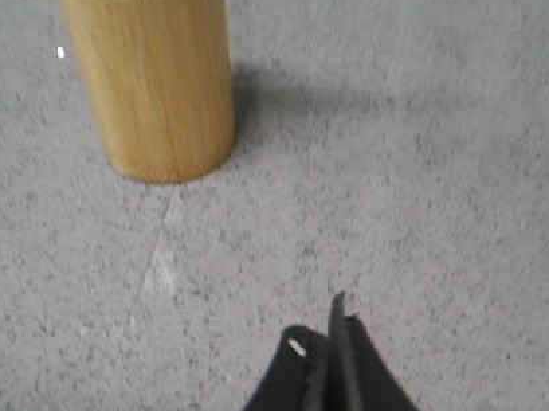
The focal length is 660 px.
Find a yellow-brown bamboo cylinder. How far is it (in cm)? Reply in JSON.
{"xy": [148, 30], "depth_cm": 30.6}
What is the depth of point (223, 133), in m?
0.383
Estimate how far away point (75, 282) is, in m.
0.345
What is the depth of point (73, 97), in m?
0.436
